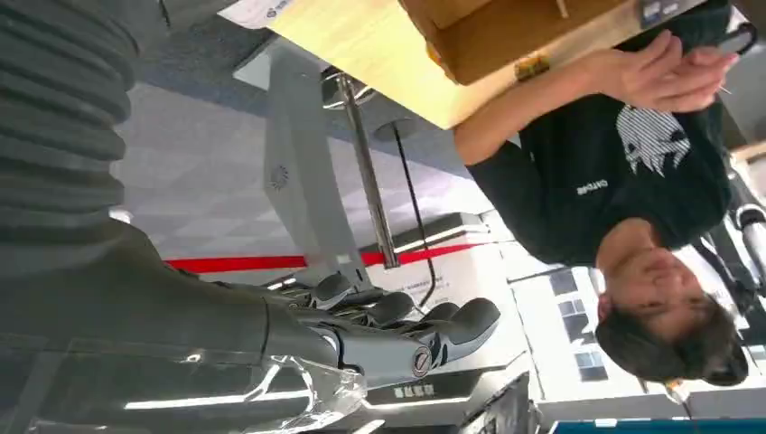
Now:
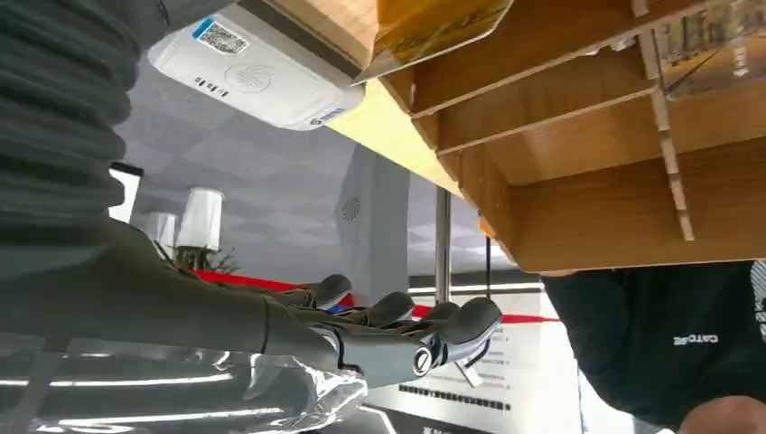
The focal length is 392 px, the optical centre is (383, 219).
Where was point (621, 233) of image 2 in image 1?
[522, 30]
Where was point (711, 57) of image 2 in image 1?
out of view
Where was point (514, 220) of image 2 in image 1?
[446, 52]
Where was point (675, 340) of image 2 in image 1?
[578, 190]
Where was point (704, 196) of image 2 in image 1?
out of view
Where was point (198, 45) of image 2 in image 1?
out of view
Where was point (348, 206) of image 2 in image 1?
[276, 176]
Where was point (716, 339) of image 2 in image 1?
[606, 183]
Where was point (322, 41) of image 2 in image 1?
out of view
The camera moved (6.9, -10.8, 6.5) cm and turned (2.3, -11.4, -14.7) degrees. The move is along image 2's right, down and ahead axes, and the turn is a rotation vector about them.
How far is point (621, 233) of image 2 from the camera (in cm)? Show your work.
In image 1: (522, 30)
Lens distortion: small
Corrected for the turn = (522, 30) rotated by (-2.3, 11.4, 14.7) degrees = (661, 85)
Parallax in y = 85 − 233 = -148 px
Pixels from centre = 85 − 219 = -134 px
Depth = (focal length × move down − pixels from centre × move ahead) ÷ parallax = (392 × (-10.8) − (-134) × 6.5) ÷ (-148) = (-4233.6 − (-871)) ÷ (-148) = -3362.6 ÷ (-148) = 22.7 cm
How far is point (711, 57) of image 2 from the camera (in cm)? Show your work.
In image 1: out of view, so can't triangulate
Estimated depth ≈ 17.2 cm
